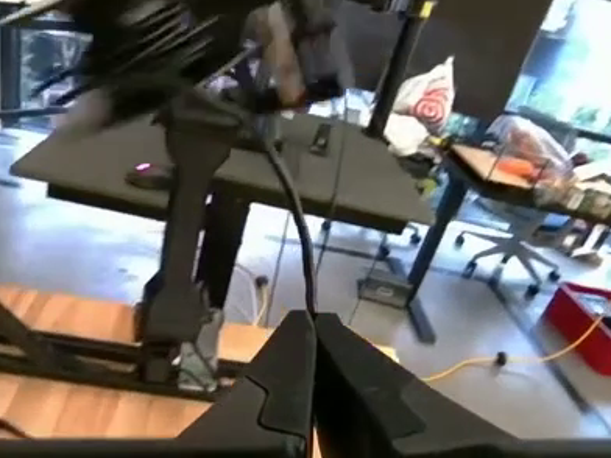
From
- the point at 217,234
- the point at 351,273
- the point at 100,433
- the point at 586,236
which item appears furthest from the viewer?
the point at 586,236

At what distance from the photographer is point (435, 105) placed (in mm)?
3074

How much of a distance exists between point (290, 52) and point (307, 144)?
0.908m

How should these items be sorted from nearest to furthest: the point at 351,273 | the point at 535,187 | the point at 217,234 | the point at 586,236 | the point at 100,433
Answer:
the point at 100,433
the point at 217,234
the point at 535,187
the point at 351,273
the point at 586,236

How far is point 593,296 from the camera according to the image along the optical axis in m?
2.902

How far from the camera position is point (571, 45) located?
10.997 ft

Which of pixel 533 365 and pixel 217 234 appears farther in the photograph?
pixel 533 365

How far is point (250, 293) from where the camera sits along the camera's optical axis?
233.2cm

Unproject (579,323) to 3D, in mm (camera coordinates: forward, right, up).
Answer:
(2742, 1431, -499)

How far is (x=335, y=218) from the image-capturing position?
3.067 feet

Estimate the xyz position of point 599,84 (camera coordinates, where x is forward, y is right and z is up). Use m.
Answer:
(3.466, 1.908, 0.939)

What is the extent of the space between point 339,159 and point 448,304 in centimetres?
188.8

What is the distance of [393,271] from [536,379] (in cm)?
87.8

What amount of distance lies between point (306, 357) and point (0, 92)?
3342mm

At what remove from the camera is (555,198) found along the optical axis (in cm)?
212.1

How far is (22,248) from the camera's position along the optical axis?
83.84 inches

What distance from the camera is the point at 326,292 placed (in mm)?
2559

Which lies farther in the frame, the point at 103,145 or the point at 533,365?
the point at 533,365

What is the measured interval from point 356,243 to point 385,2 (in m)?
2.063

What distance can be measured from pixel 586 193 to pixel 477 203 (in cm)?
138.1

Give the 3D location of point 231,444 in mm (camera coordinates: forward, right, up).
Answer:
(34, -5, -15)

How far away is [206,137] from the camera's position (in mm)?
525

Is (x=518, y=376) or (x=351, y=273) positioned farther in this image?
(x=351, y=273)
